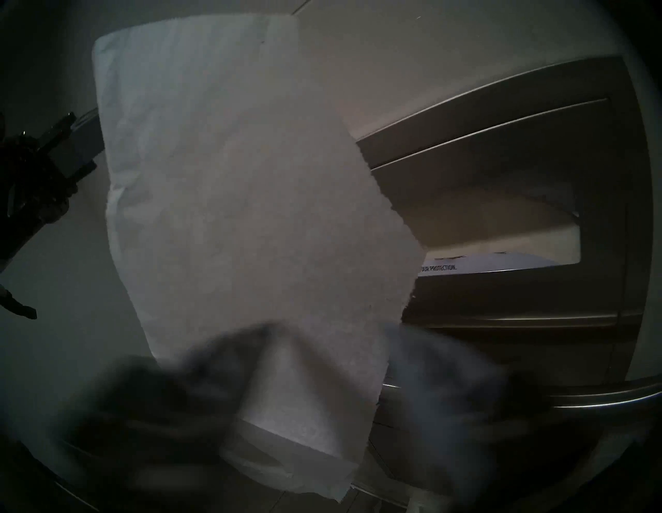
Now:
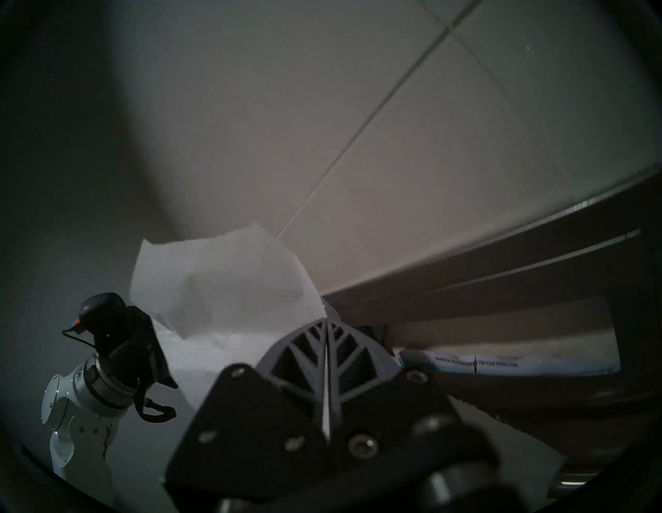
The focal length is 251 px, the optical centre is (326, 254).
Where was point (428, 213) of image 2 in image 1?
[399, 65]
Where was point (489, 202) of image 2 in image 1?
[466, 55]
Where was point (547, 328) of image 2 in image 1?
[492, 224]
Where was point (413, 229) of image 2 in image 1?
[376, 88]
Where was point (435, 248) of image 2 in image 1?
[396, 112]
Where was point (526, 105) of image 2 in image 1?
out of view
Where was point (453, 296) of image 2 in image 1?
[406, 172]
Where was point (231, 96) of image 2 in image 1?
out of view
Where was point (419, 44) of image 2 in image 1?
out of view
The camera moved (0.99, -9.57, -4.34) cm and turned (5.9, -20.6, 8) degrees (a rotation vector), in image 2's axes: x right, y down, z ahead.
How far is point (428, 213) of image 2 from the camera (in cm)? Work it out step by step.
In image 1: (399, 65)
Lens distortion: too large to triangulate
Depth by eye ≈ 19.4 cm
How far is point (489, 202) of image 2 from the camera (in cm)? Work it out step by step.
In image 1: (466, 55)
Lens distortion: too large to triangulate
Depth by eye ≈ 15.6 cm
